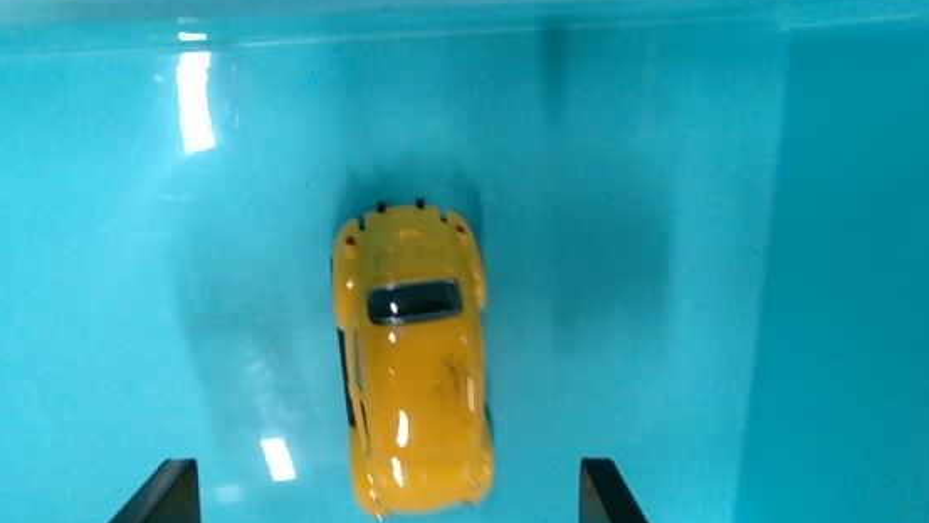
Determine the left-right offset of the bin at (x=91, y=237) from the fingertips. 88 mm to the left
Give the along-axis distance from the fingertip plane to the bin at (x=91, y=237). 28 mm
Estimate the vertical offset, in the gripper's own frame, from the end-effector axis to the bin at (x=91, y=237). 57 mm up
